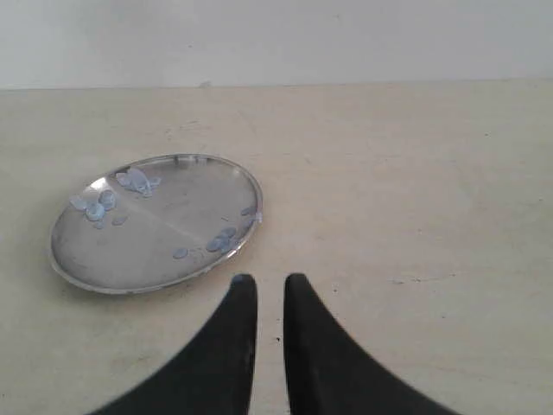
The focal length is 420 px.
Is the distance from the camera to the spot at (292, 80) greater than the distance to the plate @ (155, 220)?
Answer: Yes.
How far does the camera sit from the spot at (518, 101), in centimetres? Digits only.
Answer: 55.9
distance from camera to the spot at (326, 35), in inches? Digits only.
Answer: 24.3
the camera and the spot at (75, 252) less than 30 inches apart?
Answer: Yes.
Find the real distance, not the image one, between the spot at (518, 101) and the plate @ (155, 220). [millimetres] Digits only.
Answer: 479
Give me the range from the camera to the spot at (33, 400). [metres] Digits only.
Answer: 0.268
